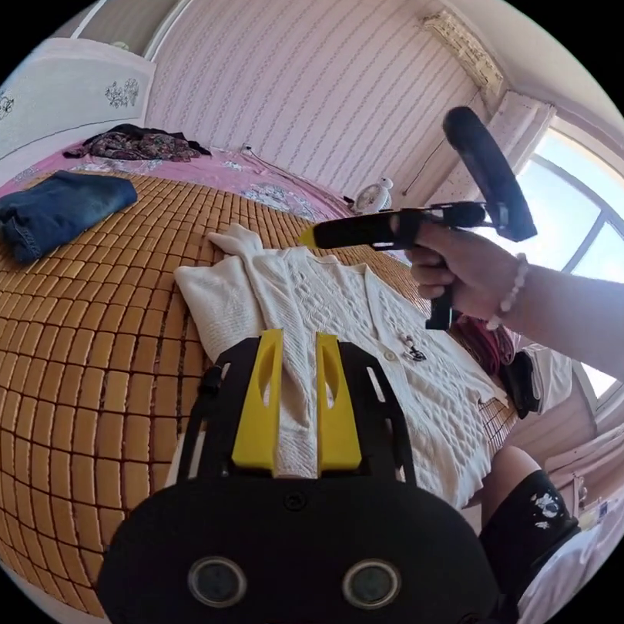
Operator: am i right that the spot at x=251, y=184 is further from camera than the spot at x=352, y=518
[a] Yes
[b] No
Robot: a
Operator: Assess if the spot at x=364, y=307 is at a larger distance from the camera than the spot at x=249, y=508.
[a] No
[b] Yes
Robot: b
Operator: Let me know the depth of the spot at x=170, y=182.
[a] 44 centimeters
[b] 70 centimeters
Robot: a
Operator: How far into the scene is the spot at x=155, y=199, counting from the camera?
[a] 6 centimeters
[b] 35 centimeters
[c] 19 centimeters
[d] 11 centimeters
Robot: b
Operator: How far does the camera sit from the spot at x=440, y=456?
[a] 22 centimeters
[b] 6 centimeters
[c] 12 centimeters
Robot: a
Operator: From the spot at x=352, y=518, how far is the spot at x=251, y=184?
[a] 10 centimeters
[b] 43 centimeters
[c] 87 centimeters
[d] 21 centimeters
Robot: c
